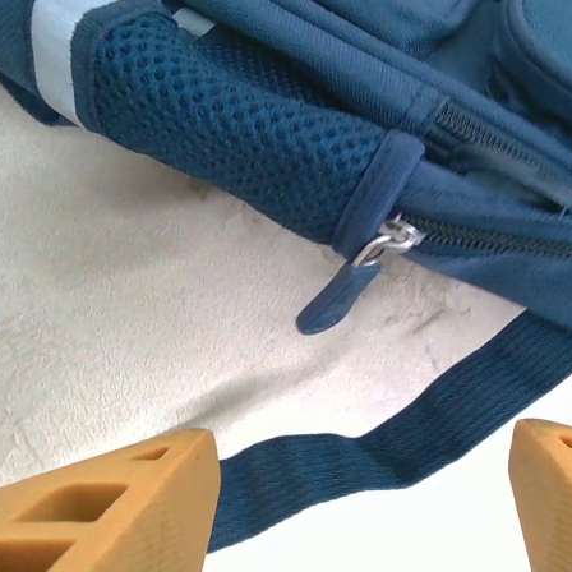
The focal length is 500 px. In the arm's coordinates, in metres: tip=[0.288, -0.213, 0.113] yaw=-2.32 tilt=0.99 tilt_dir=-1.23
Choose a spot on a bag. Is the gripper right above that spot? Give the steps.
Bag: at (452, 143)
Going straight down, the gripper lands at: (192, 449)
Gap right in the picture ~ 0.025 m
Gap up in the picture ~ 0.074 m
Picture right, in the arm's axes = (cos(yaw), sin(yaw)) = (cos(-2.32), sin(-2.32)) = (-0.681, -0.732)
Picture up, in the arm's axes = (-sin(yaw), cos(yaw)) = (0.732, -0.681)
Move = gap right * picture right + gap up * picture up = 0.025 * (-0.681, -0.732) + 0.074 * (0.732, -0.681) = (0.037, -0.069) m
Target = tip + move = (0.288, -0.213) + (0.037, -0.069) = (0.325, -0.282) m
Length of the move = sqrt(0.037**2 + (-0.069)**2) = 0.078 m
Lined up (within 0.02 m)? 0.078 >= 0.02, so no
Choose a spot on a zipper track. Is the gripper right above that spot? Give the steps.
Zipper track: at (441, 234)
Going straight down, the gripper lands at: (192, 449)
Gap right in the picture ~ 0.024 m
Gap up in the picture ~ 0.050 m
Picture right, in the arm's axes = (cos(yaw), sin(yaw)) = (cos(-2.32), sin(-2.32)) = (-0.681, -0.732)
Picture up, in the arm's axes = (-sin(yaw), cos(yaw)) = (0.732, -0.681)
Move = gap right * picture right + gap up * picture up = 0.024 * (-0.681, -0.732) + 0.050 * (0.732, -0.681) = (0.020, -0.052) m
Target = tip + move = (0.288, -0.213) + (0.020, -0.052) = (0.308, -0.265) m
Length of the move = sqrt(0.020**2 + (-0.052)**2) = 0.056 m
Lined up (within 0.02 m)? 0.056 >= 0.02, so no
